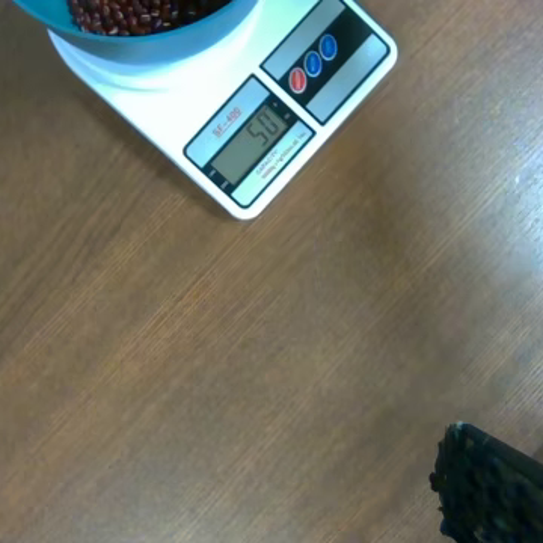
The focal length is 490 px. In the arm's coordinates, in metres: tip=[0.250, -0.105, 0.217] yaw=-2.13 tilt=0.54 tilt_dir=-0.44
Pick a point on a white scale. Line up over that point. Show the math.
White scale: at (239, 107)
Where the gripper would land: (240, 351)
Gap right in the picture ≈ -0.001 m
Gap up in the picture ≈ 0.154 m
Picture right, in the arm's axes = (cos(yaw), sin(yaw)) = (cos(-2.13), sin(-2.13)) = (-0.531, -0.848)
Picture up, in the arm's axes = (-sin(yaw), cos(yaw)) = (0.848, -0.531)
Move = gap right × picture right + gap up × picture up = -0.001 × (-0.531, -0.848) + 0.154 × (0.848, -0.531) = (0.131, -0.081) m
Target = tip + move = (0.250, -0.105) + (0.131, -0.081) = (0.381, -0.186) m
Length of the move = √(0.131² + (-0.081)²) = 0.154 m
Lined up before the move (within 0.02 m)? 0.154 ≥ 0.02, so no
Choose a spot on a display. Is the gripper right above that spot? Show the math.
Display: at (263, 133)
Where the gripper would land: (240, 351)
Gap right in the picture ≈ 0.014 m
Gap up in the picture ≈ 0.138 m
Picture right, in the arm's axes = (cos(yaw), sin(yaw)) = (cos(-2.13), sin(-2.13)) = (-0.531, -0.848)
Picture up, in the arm's axes = (-sin(yaw), cos(yaw)) = (0.848, -0.531)
Move = gap right × picture right + gap up × picture up = 0.014 × (-0.531, -0.848) + 0.138 × (0.848, -0.531) = (0.110, -0.085) m
Target = tip + move = (0.250, -0.105) + (0.110, -0.085) = (0.360, -0.190) m
Length of the move = √(0.110² + (-0.085)²) = 0.139 m
Lined up (within 0.02 m)? 0.139 ≥ 0.02, so no
